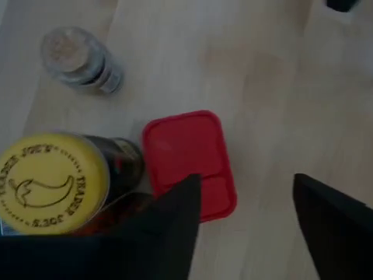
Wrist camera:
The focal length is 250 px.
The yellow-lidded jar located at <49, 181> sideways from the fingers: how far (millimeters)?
90 mm left
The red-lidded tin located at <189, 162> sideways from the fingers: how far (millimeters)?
31 mm left
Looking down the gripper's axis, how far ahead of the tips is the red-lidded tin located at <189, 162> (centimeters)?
3.8 cm
